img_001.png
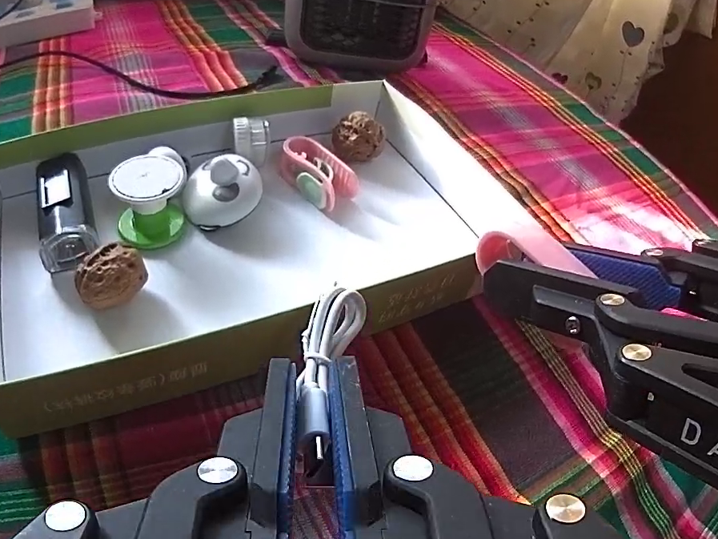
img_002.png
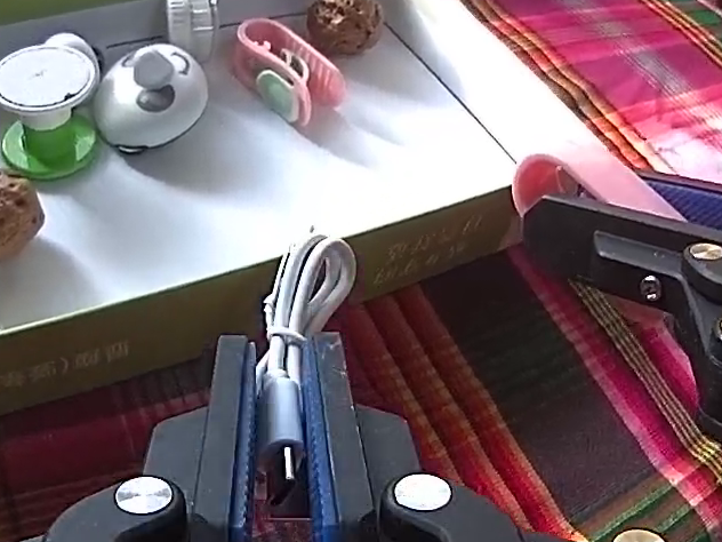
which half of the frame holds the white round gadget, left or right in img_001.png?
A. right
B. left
B
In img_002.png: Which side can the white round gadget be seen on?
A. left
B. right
A
